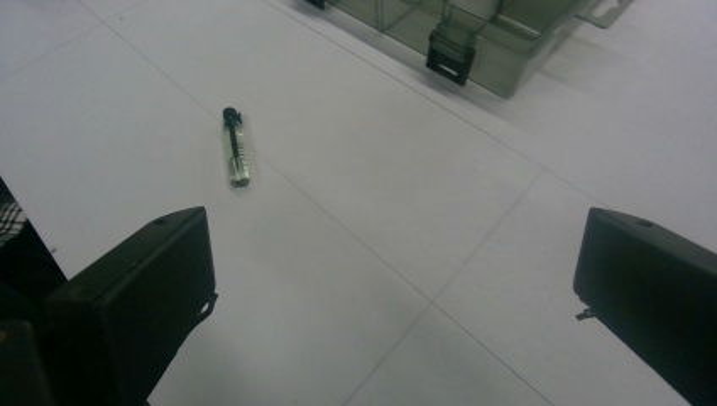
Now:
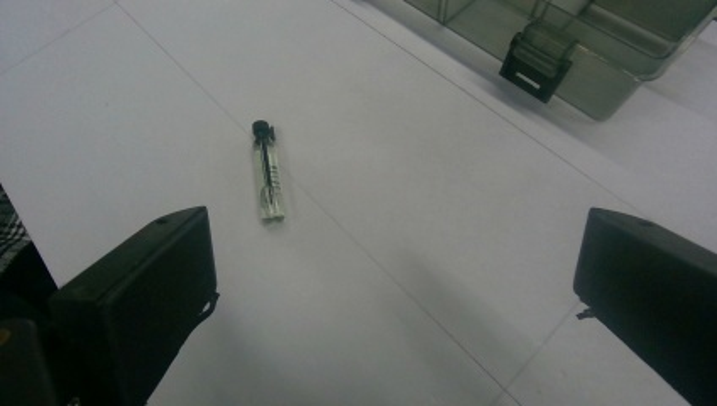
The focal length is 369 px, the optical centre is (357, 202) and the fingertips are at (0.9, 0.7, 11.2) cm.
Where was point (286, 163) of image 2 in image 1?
[251, 142]
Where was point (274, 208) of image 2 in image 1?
[240, 174]
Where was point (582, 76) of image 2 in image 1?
[485, 61]
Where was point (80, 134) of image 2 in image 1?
[72, 129]
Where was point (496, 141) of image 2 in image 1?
[425, 117]
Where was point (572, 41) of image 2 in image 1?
[470, 32]
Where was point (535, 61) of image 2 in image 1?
[448, 51]
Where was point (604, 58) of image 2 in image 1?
[495, 43]
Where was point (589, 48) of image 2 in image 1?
[484, 37]
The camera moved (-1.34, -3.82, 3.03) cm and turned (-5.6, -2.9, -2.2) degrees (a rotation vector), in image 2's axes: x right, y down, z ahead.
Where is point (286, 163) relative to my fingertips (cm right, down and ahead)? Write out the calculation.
Match in image 1: (251, 142)
Lens distortion: small
Without the rotation = (251, 142) rotated by (5.6, 2.9, 2.2) degrees = (272, 102)
Disparity in y = 102 − 163 = -61 px
Pixels from centre = 102 − 202 = -100 px
Depth = (focal length × move down − pixels from centre × move ahead) ÷ disparity = (369 × (-3.82) − (-100) × 3.03) ÷ (-61) = (-1409.58 − (-303)) ÷ (-61) = -1106.58 ÷ (-61) = 18.1 cm
Right of the camera = (x − centre x) × depth ÷ focal length = (286 − 357) × 18.1 ÷ 369 = -3.5 cm
Down from the camera = (y − centre y) × depth ÷ focal length = (163 − 202) × 18.1 ÷ 369 = -1.9 cm
Offset = (right, down, depth) − fingertips = (-3.5, -1.9, 18.1) − (0.9, 0.7, 11.2) = (-4.4, -2.6, 6.9) cm
Would closing now pinch that exact spot? no
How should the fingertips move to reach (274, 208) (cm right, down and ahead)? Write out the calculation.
Match in image 1: (240, 174)
Lens distortion: small
Without the rotation = (240, 174) rotated by (5.6, 2.9, 2.2) degrees = (261, 134)
Disparity in y = 134 − 208 = -74 px
Pixels from centre = 134 − 202 = -68 px
Depth = (focal length × move down − pixels from centre × move ahead) ÷ disparity = (369 × (-3.82) − (-68) × 3.03) ÷ (-74) = (-1409.58 − (-206.04)) ÷ (-74) = -1203.54 ÷ (-74) = 16.3 cm
Right of the camera = (x − centre x) × depth ÷ focal length = (274 − 357) × 16.3 ÷ 369 = -3.7 cm
Down from the camera = (y − centre y) × depth ÷ focal length = (208 − 202) × 16.3 ÷ 369 = 0.3 cm
Offset = (right, down, depth) − fingertips = (-3.7, 0.3, 16.3) − (0.9, 0.7, 11.2) = (-4.6, -0.4, 5.1) cm
Would closing now pinch that exact spot? no
